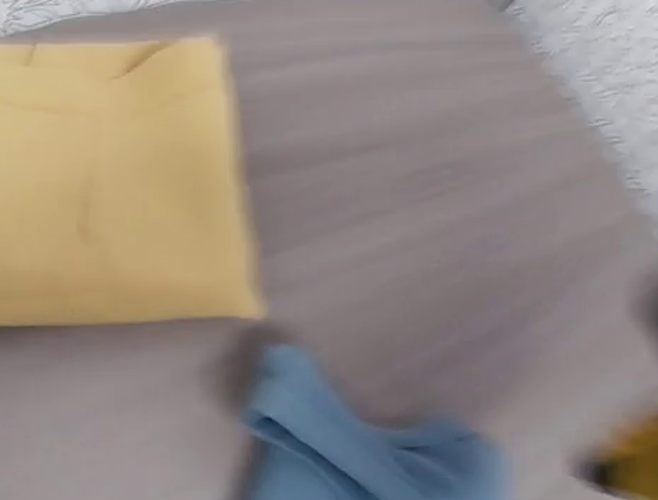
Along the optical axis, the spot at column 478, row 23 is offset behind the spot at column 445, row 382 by 29.1 cm.
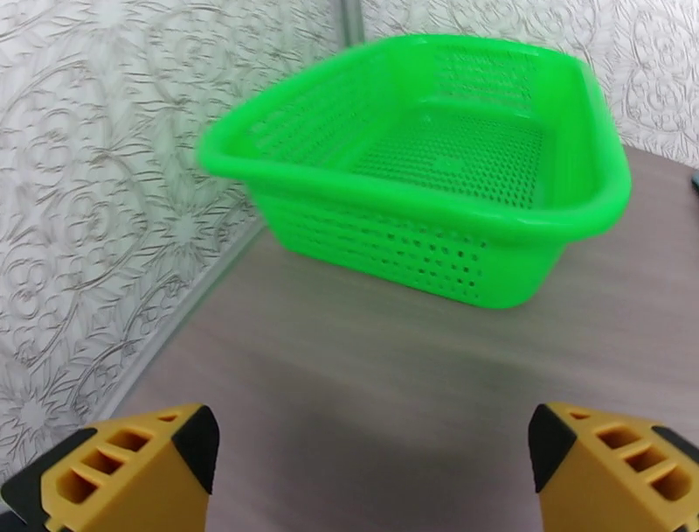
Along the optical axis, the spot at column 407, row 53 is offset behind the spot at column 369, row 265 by 15.4 cm.
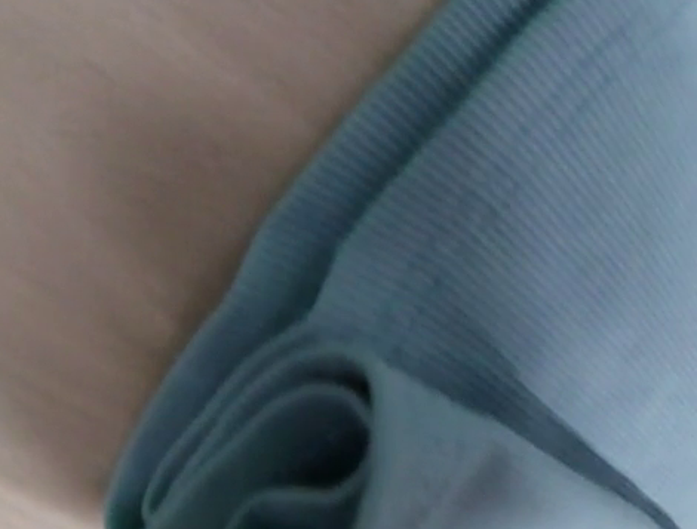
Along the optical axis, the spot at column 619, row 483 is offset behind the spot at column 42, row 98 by 5.1 cm.
